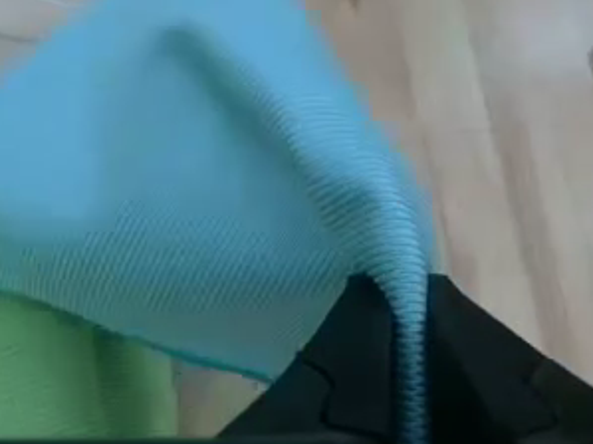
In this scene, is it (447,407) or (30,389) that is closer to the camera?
(447,407)

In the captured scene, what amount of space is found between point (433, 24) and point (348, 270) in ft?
0.91

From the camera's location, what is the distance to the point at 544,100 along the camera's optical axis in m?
0.37

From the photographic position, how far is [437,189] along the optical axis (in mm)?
327

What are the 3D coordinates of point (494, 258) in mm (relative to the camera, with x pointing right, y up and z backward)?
(104, -19, -329)

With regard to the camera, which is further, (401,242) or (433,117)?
(433,117)

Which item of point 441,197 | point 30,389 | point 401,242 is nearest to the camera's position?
point 401,242

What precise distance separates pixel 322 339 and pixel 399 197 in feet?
0.11

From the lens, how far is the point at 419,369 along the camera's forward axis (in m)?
0.09

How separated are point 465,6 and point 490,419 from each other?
1.124 feet

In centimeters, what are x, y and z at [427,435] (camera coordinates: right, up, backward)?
(1.8, -2.9, -8.8)

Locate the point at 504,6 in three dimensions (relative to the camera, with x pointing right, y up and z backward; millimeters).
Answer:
(126, 130, -374)

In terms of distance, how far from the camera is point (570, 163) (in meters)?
0.36

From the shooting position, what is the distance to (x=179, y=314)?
0.487 ft

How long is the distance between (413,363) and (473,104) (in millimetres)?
281

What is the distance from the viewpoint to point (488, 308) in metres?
0.32

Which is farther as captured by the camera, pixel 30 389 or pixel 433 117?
pixel 433 117

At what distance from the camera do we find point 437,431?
8.4cm

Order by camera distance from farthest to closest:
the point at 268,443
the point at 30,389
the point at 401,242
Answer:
the point at 30,389 → the point at 401,242 → the point at 268,443

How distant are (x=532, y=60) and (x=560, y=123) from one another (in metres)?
0.04

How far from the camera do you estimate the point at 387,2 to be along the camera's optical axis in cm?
34.4

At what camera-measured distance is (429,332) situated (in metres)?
0.09

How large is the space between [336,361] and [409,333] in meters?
0.02
